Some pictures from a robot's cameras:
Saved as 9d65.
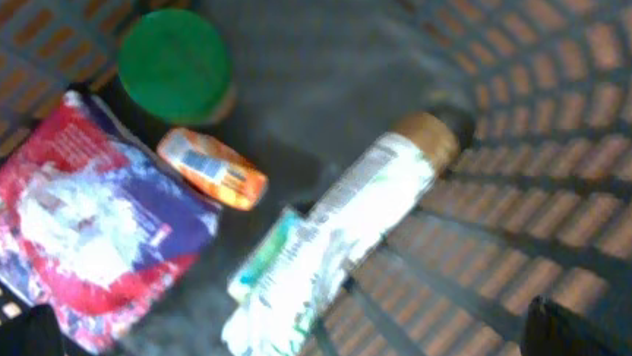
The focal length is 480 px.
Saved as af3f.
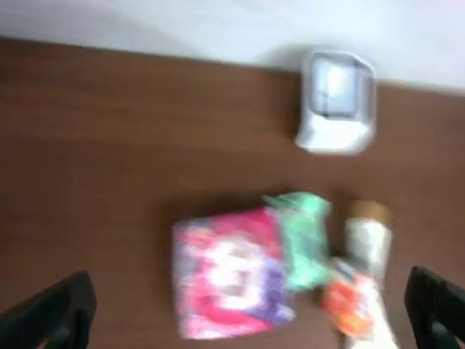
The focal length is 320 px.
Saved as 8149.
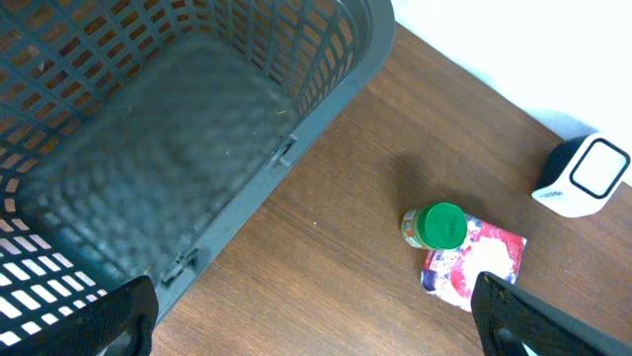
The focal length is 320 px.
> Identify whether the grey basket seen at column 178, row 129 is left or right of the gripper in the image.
left
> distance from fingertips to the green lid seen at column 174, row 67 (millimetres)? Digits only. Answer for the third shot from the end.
231
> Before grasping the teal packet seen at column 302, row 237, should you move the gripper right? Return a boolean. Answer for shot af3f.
true
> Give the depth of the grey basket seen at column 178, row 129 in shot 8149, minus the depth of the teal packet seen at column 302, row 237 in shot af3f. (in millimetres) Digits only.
79
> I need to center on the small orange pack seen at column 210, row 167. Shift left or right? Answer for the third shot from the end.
left
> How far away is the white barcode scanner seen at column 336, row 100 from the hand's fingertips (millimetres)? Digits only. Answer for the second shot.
386
